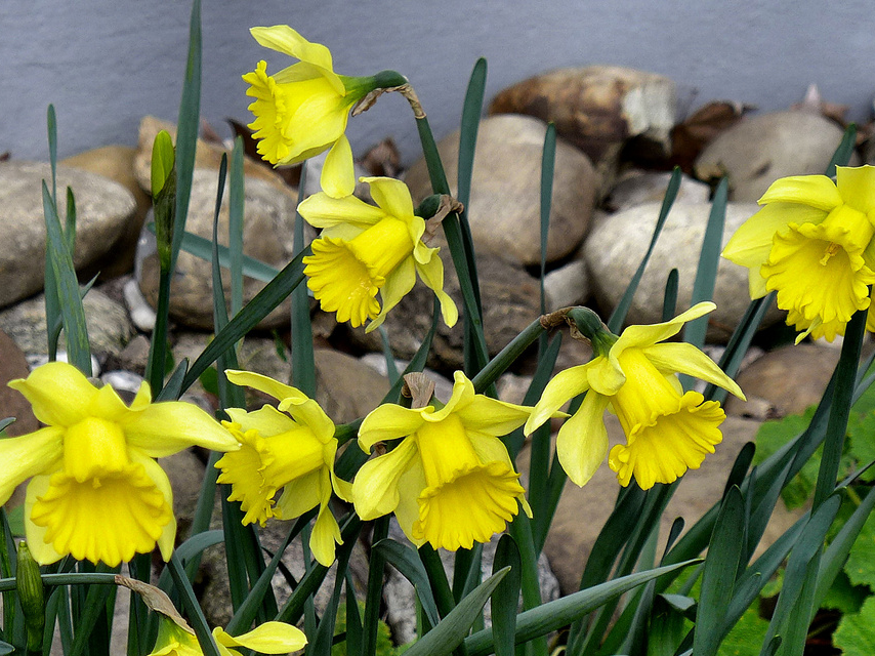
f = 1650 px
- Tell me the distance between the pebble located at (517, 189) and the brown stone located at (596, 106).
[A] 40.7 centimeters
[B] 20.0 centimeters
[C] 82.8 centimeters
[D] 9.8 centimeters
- D
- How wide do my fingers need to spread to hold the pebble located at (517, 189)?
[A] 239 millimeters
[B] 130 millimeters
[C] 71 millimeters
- C
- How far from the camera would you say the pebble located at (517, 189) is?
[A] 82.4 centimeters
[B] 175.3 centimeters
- A
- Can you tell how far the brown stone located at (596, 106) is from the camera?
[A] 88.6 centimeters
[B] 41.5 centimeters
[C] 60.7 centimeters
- A
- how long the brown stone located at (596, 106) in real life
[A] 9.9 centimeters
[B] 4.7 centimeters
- A
